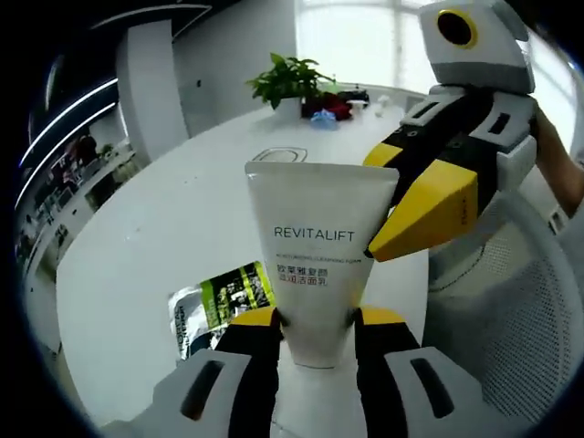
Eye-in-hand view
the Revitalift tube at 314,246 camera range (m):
0.074
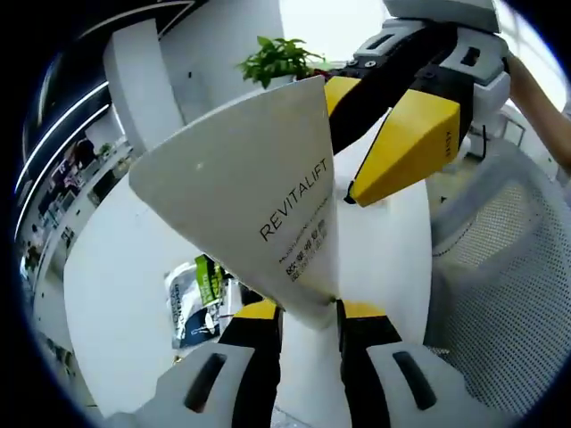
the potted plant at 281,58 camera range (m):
0.636
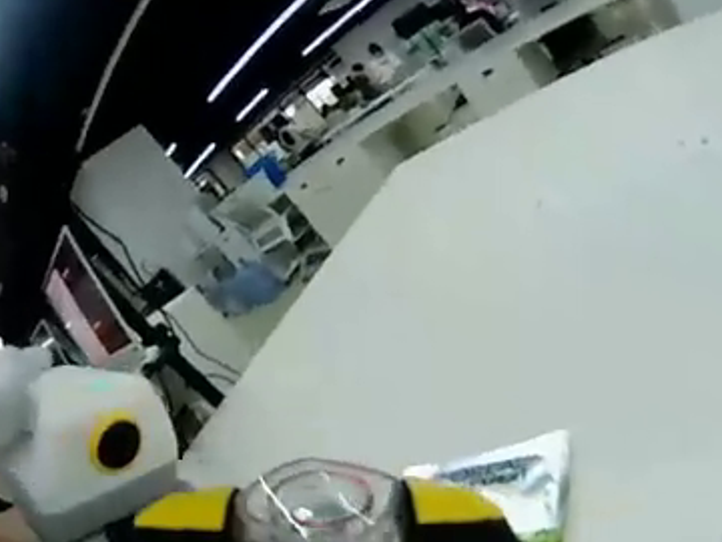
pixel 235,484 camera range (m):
0.406
